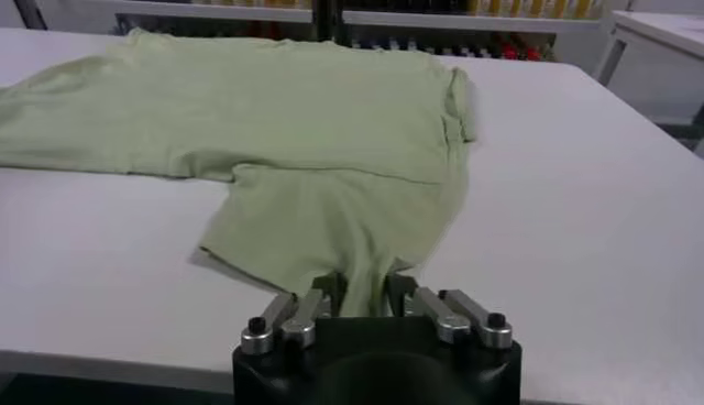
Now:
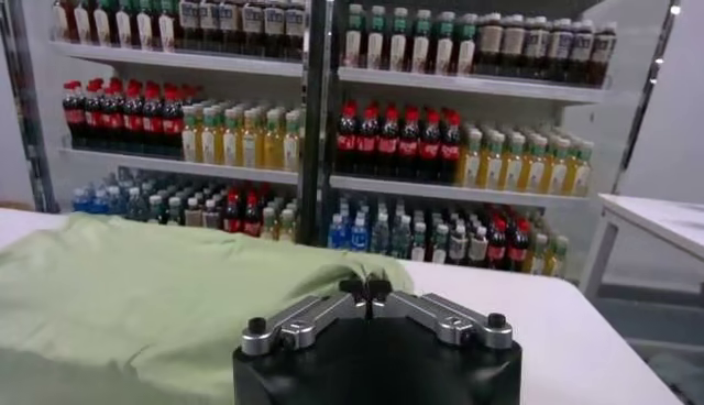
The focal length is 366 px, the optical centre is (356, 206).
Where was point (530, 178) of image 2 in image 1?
[544, 2]
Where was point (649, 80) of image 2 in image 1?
out of view
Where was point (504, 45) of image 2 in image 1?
out of view
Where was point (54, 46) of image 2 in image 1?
out of view
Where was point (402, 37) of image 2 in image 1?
out of view
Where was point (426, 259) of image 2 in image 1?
hidden
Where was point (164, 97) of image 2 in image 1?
out of view
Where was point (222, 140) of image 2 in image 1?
out of view
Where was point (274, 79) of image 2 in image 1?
out of view
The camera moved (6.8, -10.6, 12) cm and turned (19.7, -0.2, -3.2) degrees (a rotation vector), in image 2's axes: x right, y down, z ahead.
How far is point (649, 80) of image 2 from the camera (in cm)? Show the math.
Same point in image 1: out of view, so can't triangulate
Depth by eye ≈ 102.1 cm
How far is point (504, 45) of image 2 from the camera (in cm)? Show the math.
Same point in image 1: out of view, so can't triangulate
Depth by eye ≈ 114.7 cm
